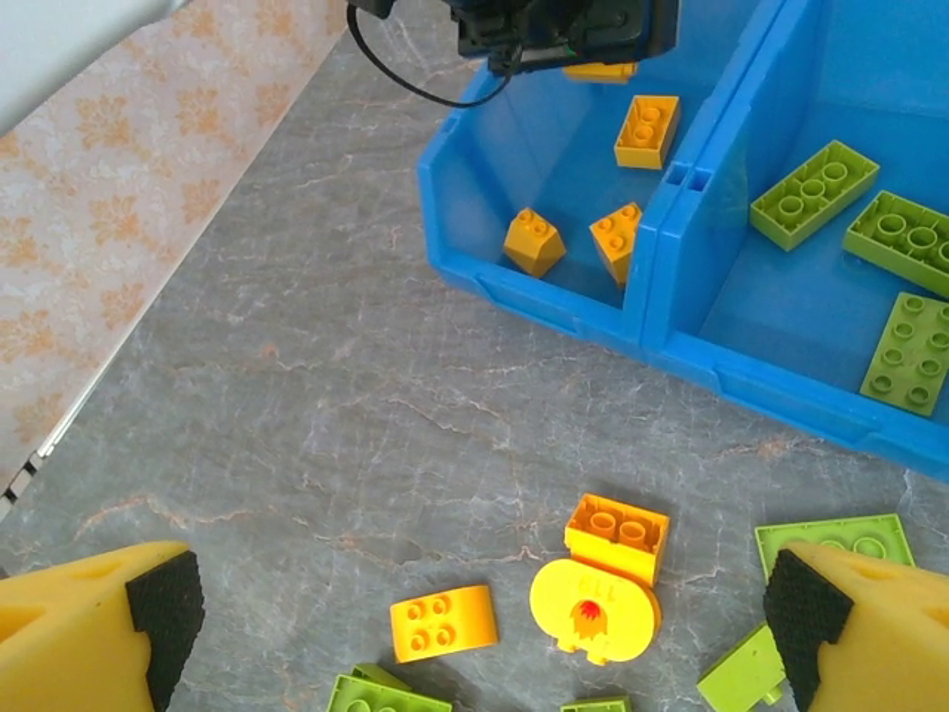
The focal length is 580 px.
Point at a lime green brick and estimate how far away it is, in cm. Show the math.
Pixel: (900, 236)
Edges: (894, 272), (924, 207)
Span in the image = √((924 - 894)² + (272 - 207)²) = 72 px
True span ≈ 3.8 cm
Distance from the camera = focal length × true span / span in the image = 580 × 3.8 / 72 = 30.6 cm
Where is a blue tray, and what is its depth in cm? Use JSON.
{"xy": [776, 330], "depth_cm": 33.7}
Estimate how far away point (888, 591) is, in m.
0.072
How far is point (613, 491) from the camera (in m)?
0.338
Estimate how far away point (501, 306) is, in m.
0.386
